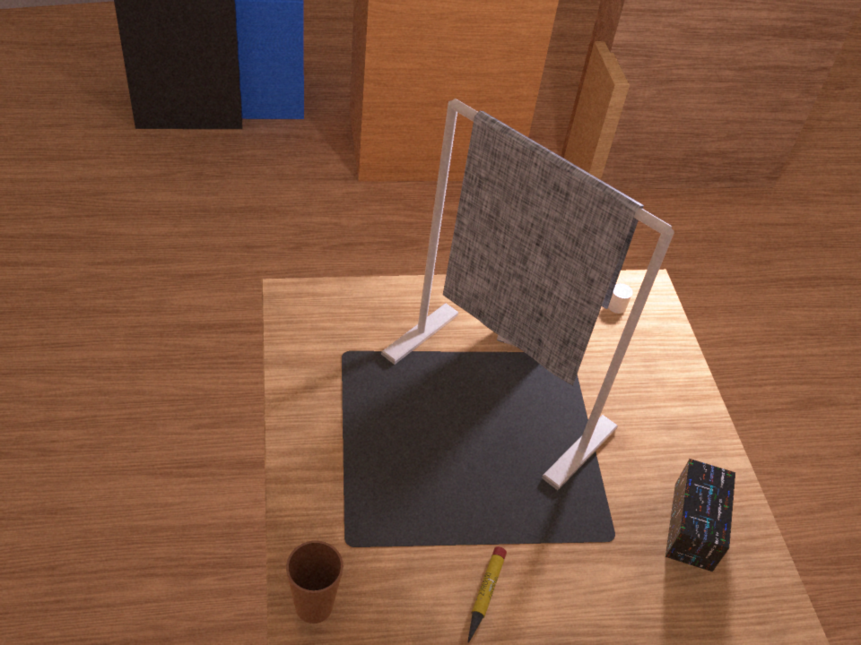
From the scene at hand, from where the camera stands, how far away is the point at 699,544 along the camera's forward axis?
1.240 m

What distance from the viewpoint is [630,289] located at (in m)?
1.592

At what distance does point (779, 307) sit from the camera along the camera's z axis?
294.2 cm

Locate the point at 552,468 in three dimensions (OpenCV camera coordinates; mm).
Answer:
(184, 218, 1353)

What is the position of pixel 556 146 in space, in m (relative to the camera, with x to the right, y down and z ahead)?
(0.477, -0.667, 3.415)

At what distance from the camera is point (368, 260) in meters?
2.895

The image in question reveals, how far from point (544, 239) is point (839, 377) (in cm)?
194.1

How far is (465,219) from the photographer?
126.8 centimetres

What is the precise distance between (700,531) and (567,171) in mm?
532

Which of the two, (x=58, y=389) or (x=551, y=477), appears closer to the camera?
(x=551, y=477)

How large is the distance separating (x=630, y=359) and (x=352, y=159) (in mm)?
1925

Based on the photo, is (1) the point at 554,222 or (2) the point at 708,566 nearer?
(1) the point at 554,222

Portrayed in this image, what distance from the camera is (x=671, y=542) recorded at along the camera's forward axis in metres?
1.273

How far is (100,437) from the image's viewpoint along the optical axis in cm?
234.8

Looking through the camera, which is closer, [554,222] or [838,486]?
[554,222]

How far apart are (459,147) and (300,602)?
87.15 inches

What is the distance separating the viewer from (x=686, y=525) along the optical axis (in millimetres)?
1242

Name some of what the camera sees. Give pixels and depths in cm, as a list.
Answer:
- marker (486, 589): 120.5 cm
- cylinder (620, 298): 157.9 cm
